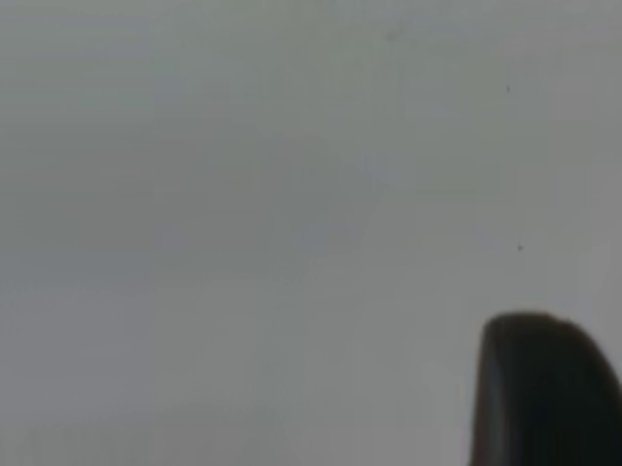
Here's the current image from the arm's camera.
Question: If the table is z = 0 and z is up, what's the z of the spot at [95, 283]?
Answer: 0.0 inches

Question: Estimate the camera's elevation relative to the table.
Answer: 16.7 inches

